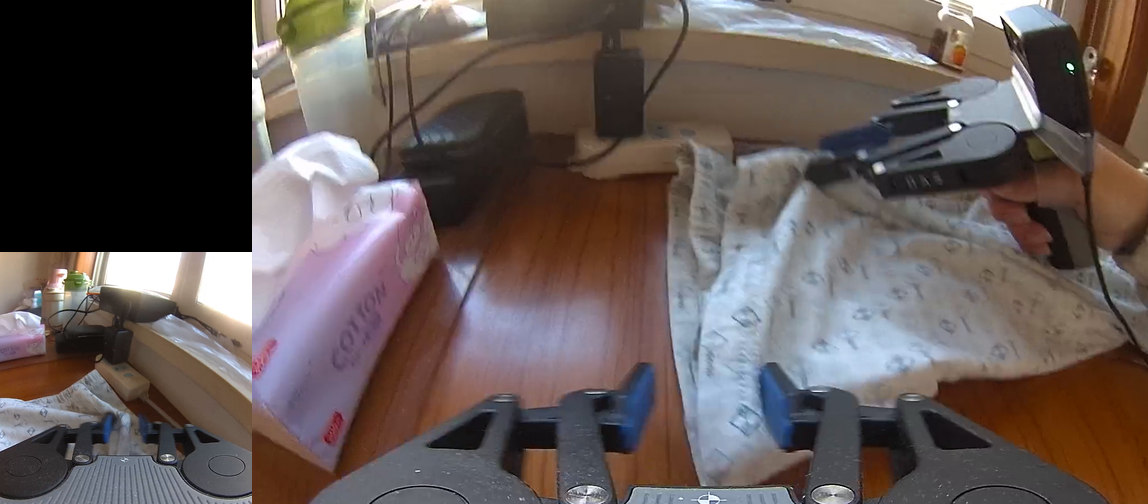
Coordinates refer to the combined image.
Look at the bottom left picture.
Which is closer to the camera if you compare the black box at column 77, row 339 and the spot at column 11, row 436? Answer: the spot at column 11, row 436
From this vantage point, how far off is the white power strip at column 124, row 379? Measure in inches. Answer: 9.5 in
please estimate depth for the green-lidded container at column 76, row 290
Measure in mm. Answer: 359 mm
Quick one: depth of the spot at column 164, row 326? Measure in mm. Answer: 236 mm
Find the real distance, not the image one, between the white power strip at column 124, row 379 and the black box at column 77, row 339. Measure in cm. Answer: 17.3 cm
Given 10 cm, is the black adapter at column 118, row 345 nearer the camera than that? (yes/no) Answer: no
